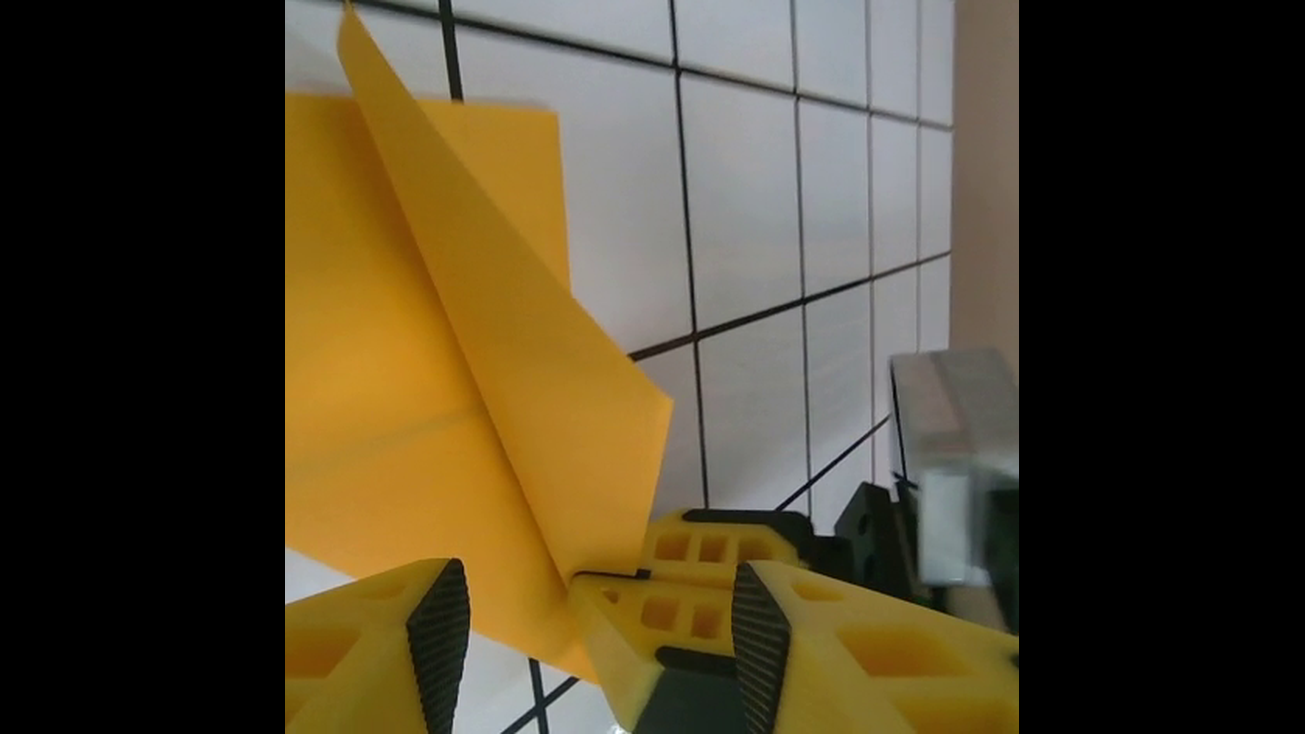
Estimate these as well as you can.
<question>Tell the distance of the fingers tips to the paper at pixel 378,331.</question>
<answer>8.5 centimeters</answer>
